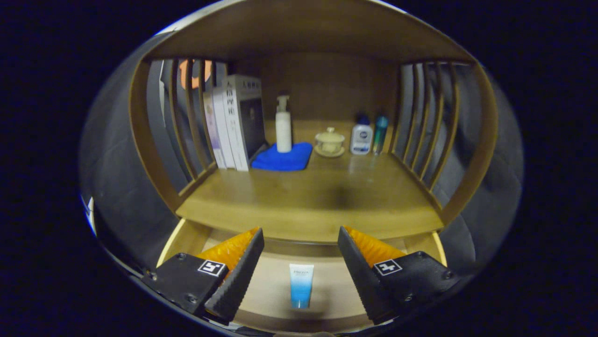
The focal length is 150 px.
The camera sees the bench at 307,207 at a depth of 25.1 cm.
The vector from the bench at 307,207 to the pump bottle at 283,123 has a length of 27.6 cm.
The drawer at 187,236 sits 21.0 cm from the camera.
As the crow flies, the blue cloth at 282,158 to the spot at 376,90 is 36.9 cm.
The distance separating the drawer at 187,236 and the spot at 228,167 is roughly 23.6 cm.
The pump bottle at 283,123 lies at roughly 40.2 cm from the camera.
